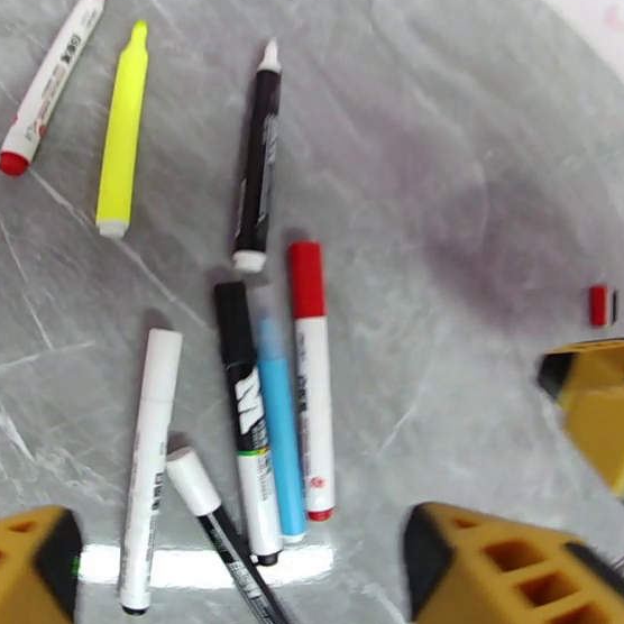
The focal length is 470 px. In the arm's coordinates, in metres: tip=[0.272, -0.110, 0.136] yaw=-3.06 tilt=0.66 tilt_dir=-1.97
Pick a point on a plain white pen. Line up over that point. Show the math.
Plain white pen: at (150, 464)
Going straight down, the gripper lands at: (162, 435)
Error right in the image ≈ -0.005 m
Error up in the image ≈ -0.013 m
Image right, in the arm's axes = (cos(yaw), sin(yaw)) = (cos(-3.06), sin(-3.06)) = (-0.997, -0.082)
Image up, in the arm's axes = (-sin(yaw), cos(yaw)) = (0.082, -0.997)
Move = error right × image right + error up × image up = -0.005 × (-0.997, -0.082) + (-0.013) × (0.082, -0.997) = (0.004, 0.013) m
Target = tip + move = (0.272, -0.110) + (0.004, 0.013) = (0.276, -0.097) m
Distance to move = √(0.004² + 0.013²) = 0.014 m
Lined up before the move (within 0.02 m)? 0.014 < 0.02, so yes
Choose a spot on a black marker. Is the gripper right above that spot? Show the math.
Black marker: at (257, 161)
Going straight down, the gripper lands at: (162, 435)
Error right in the image ≈ 0.045 m
Error up in the image ≈ 0.131 m
Image right, in the arm's axes = (cos(yaw), sin(yaw)) = (cos(-3.06), sin(-3.06)) = (-0.997, -0.082)
Image up, in the arm's axes = (-sin(yaw), cos(yaw)) = (0.082, -0.997)
Move = error right × image right + error up × image up = 0.045 × (-0.997, -0.082) + 0.131 × (0.082, -0.997) = (-0.034, -0.134) m
Target = tip + move = (0.272, -0.110) + (-0.034, -0.134) = (0.238, -0.244) m
Distance to move = √((-0.034)² + (-0.134)²) = 0.138 m
Lined up (within 0.02 m)? 0.138 ≥ 0.02, so no
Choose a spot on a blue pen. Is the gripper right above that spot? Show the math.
Blue pen: at (277, 431)
Going straight down, the gripper lands at: (162, 435)
Error right in the image ≈ 0.056 m
Error up in the image ≈ -0.002 m
Image right, in the arm's axes = (cos(yaw), sin(yaw)) = (cos(-3.06), sin(-3.06)) = (-0.997, -0.082)
Image up, in the arm's axes = (-sin(yaw), cos(yaw)) = (0.082, -0.997)
Move = error right × image right + error up × image up = 0.056 × (-0.997, -0.082) + (-0.002) × (0.082, -0.997) = (-0.056, -0.003) m
Target = tip + move = (0.272, -0.110) + (-0.056, -0.003) = (0.216, -0.113) m
Distance to move = √((-0.056)² + (-0.003)²) = 0.056 m
Lined up (within 0.02 m)? 0.056 ≥ 0.02, so no
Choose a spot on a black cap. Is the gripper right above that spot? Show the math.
Black cap: at (232, 323)
Going straight down, the gripper lands at: (162, 435)
Error right in the image ≈ 0.033 m
Error up in the image ≈ 0.050 m
Image right, in the arm's axes = (cos(yaw), sin(yaw)) = (cos(-3.06), sin(-3.06)) = (-0.997, -0.082)
Image up, in the arm's axes = (-sin(yaw), cos(yaw)) = (0.082, -0.997)
Move = error right × image right + error up × image up = 0.033 × (-0.997, -0.082) + 0.050 × (0.082, -0.997) = (-0.029, -0.053) m
Target = tip + move = (0.272, -0.110) + (-0.029, -0.053) = (0.243, -0.163) m
Distance to move = √((-0.029)² + (-0.053)²) = 0.060 m
Lined up (within 0.02 m)? 0.060 ≥ 0.02, so no
